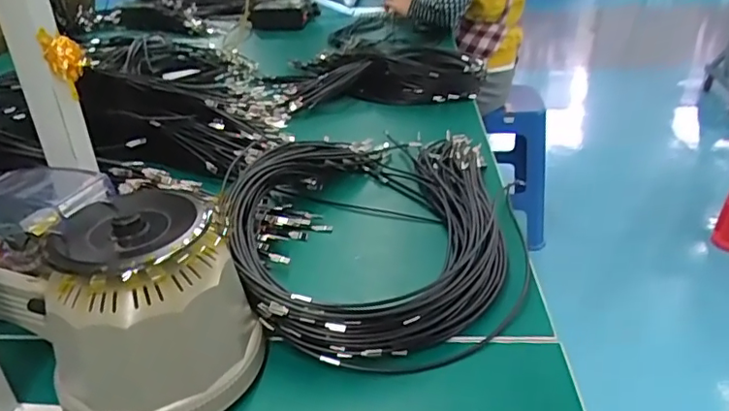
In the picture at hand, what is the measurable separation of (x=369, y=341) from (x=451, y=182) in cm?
30.9

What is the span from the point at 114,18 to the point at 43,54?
4.800 ft

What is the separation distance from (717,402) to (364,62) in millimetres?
1713

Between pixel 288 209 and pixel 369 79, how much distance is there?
1.493 feet

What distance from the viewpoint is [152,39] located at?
150.4 cm

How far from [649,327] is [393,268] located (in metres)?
1.634

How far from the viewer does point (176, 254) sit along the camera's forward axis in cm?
38.4

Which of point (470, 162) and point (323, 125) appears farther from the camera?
point (323, 125)

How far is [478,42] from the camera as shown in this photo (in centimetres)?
162.5

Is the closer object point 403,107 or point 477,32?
point 403,107

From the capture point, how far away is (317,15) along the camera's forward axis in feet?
5.791

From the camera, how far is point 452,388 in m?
0.456

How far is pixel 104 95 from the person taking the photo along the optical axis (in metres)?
0.851

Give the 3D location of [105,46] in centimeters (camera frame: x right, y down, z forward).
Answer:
(-59.9, -36.8, 129.6)

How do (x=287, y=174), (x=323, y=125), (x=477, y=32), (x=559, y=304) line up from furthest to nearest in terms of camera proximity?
1. (x=559, y=304)
2. (x=477, y=32)
3. (x=323, y=125)
4. (x=287, y=174)

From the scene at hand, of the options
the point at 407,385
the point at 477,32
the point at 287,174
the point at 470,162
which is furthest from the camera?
the point at 477,32

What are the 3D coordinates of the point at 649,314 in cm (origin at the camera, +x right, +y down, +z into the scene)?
(96.7, 36.9, 190.1)

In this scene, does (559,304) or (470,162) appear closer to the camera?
(470,162)

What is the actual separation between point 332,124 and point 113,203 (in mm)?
636

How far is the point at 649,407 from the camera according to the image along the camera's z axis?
191.2 centimetres

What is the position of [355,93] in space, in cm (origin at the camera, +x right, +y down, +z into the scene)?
(-1.8, -21.7, 108.6)

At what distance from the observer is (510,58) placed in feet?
5.497

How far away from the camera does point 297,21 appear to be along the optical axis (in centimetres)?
173.1
